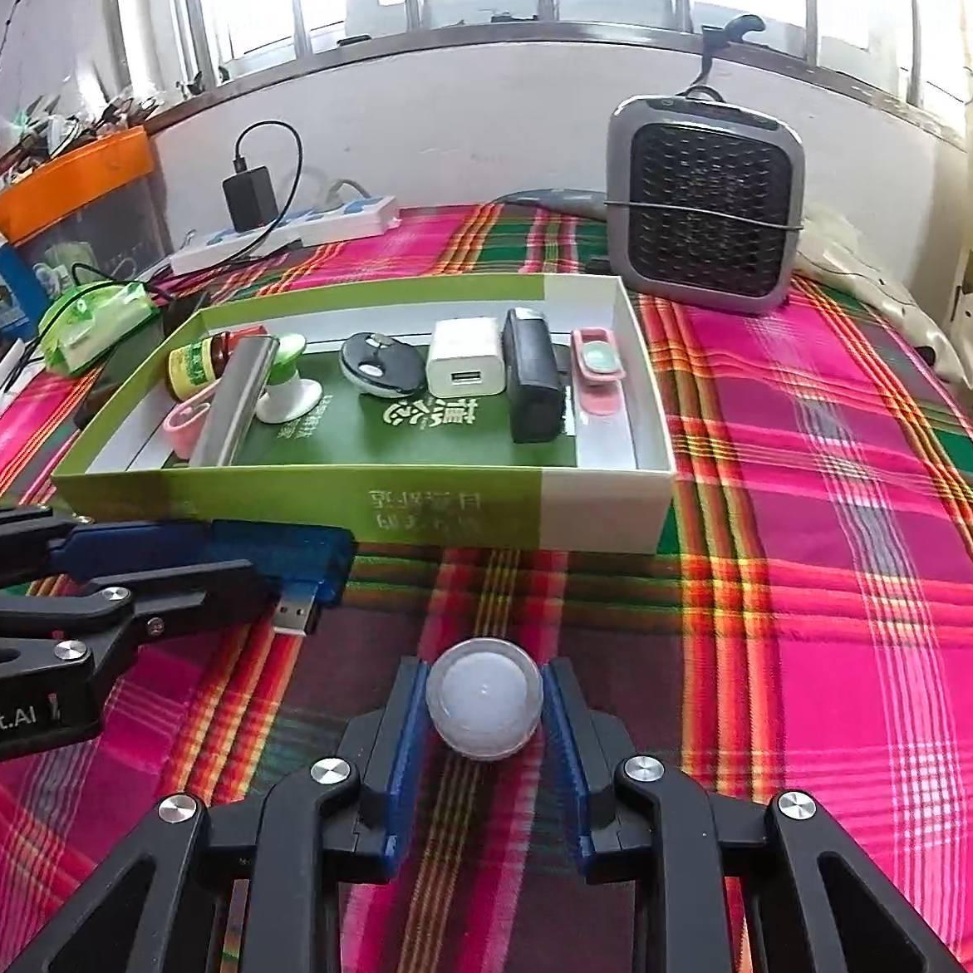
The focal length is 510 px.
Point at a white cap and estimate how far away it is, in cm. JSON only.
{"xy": [485, 690], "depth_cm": 11.2}
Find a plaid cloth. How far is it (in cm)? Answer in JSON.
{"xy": [850, 618], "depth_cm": 13.3}
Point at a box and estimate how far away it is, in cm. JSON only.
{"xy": [116, 484], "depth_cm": 15.4}
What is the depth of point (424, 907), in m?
0.097
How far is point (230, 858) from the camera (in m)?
0.061
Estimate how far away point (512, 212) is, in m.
0.428
